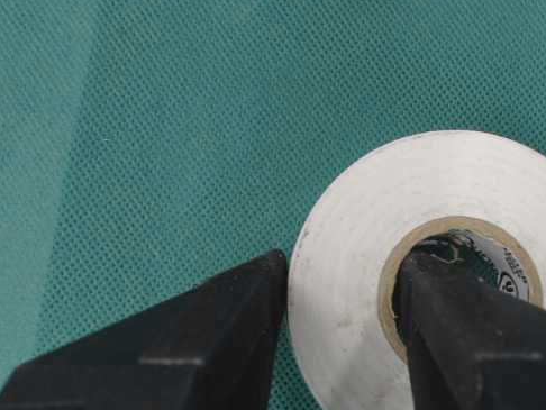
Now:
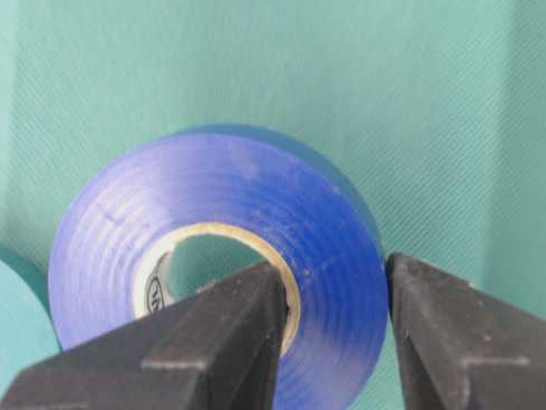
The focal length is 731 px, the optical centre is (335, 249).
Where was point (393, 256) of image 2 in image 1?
moved
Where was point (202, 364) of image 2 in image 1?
on the gripper
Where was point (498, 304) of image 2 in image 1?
on the gripper
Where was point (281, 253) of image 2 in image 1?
moved
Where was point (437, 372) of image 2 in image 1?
on the gripper
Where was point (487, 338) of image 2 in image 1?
on the gripper
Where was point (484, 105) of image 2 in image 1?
out of view
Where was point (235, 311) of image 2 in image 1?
on the gripper
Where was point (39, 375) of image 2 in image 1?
on the gripper
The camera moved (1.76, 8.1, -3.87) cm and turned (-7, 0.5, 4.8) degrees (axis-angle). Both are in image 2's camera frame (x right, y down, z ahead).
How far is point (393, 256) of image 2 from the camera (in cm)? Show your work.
Match in image 1: it moved, so can't triangulate
Depth by eye ≈ 15.1 cm
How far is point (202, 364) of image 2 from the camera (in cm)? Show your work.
Match in image 1: it moves with the camera, so can't triangulate
Depth by eye ≈ 9.1 cm
